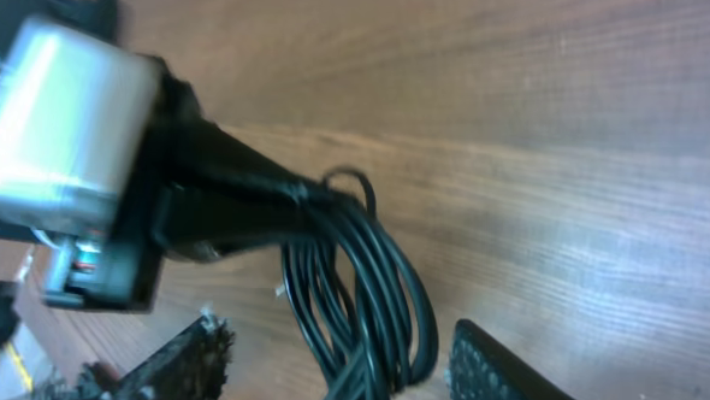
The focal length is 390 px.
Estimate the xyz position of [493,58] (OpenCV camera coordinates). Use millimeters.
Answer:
(116, -118, 326)

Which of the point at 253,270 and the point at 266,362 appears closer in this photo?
the point at 266,362

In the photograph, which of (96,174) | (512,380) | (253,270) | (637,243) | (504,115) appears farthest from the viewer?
(253,270)

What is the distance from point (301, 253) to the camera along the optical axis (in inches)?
7.10

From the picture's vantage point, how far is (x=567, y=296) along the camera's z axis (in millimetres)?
254

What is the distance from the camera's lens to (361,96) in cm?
39.6

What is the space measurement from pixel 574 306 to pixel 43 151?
0.910 feet

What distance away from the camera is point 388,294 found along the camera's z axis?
0.143 meters

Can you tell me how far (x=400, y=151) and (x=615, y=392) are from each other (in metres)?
0.227

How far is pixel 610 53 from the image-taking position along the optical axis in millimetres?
277

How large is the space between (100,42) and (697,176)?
299mm

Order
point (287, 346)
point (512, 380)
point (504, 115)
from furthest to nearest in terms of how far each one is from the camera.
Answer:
point (287, 346) > point (504, 115) > point (512, 380)

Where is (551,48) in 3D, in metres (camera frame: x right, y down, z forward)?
(0.151, -0.116, 0.301)

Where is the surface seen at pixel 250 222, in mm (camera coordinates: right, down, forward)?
(-40, 9, 150)

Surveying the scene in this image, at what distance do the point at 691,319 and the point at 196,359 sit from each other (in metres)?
0.263

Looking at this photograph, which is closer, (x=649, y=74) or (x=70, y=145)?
(x=70, y=145)

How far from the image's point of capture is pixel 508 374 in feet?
0.222

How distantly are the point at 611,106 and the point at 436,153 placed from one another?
127 mm

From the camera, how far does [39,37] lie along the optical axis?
0.083 meters

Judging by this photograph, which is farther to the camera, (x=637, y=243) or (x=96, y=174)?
(x=637, y=243)

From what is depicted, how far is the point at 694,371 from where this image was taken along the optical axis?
21.4 cm

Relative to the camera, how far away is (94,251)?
129 mm

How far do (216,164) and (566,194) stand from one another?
0.232 metres
